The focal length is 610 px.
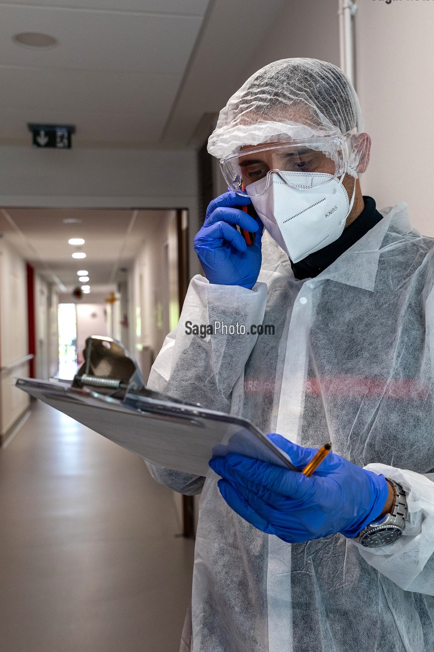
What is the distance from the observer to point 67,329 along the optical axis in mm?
15347

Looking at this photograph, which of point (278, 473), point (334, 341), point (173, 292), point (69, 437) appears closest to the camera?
point (278, 473)

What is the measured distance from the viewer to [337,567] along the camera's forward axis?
928 mm

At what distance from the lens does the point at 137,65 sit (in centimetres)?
262

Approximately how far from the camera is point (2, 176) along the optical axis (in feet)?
12.0

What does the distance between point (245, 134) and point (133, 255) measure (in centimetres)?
773

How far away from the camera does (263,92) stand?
1054 mm

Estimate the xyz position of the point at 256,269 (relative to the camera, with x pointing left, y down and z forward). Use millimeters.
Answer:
(-74, -105, 1129)

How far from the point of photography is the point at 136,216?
5.69 metres

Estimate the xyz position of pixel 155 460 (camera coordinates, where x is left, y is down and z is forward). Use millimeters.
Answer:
(94, 205, 939)

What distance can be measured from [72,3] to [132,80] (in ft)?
2.35

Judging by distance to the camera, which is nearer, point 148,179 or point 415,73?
point 415,73

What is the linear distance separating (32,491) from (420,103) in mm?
4718

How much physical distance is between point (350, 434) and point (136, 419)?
0.39 meters

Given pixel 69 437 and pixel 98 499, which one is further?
pixel 69 437

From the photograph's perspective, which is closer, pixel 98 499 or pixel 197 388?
pixel 197 388

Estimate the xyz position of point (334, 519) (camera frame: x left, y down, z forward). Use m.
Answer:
(-0.15, 0.24, 0.77)

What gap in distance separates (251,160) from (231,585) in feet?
2.45

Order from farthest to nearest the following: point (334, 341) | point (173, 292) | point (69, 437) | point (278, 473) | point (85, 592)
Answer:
point (69, 437) → point (173, 292) → point (85, 592) → point (334, 341) → point (278, 473)

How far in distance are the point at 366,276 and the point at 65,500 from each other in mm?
4403

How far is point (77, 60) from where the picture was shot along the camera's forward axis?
2.56 metres

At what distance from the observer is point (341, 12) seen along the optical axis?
5.27ft

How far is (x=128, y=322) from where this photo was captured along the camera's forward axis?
9978 millimetres
